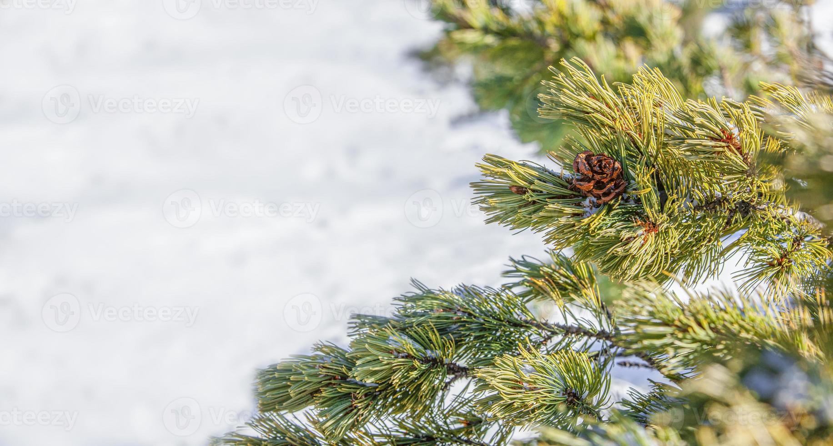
depth of the spot at pixel (748,195)
Answer in cm. Number only. 41.8
Find the distance between the pine cone at (598,177) and the camera. Answer in cm. Number only. 40.4
which is deeper the spot at pixel (400,357) or the spot at pixel (598,212) spot at pixel (400,357)
How far from the camera would you say the spot at pixel (780,348) is (cm)? Number only. 33.2
how far is the pine cone at (598,177) from the spot at pixel (748,195) in real life
Answer in cm. Number only. 11.9
